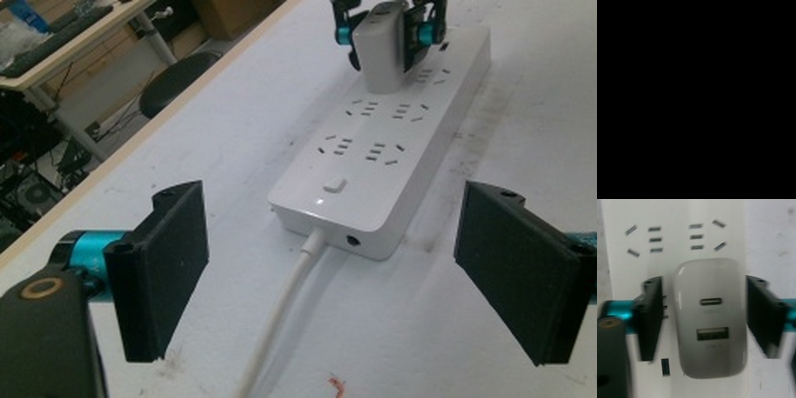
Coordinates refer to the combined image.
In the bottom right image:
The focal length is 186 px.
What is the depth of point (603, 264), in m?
0.14
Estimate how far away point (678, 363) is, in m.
0.12
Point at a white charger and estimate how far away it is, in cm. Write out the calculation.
Pixel: (710, 318)
Edge pixels: (675, 321), (744, 315)
Apparent size = √((744 - 675)² + (321 - 315)²) = 69 px
Actual size ≈ 3.5 cm
Distance from the camera = focal length · actual size / apparent size = 186 · 3.5 / 69 = 9.4 cm
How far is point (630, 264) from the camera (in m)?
0.12
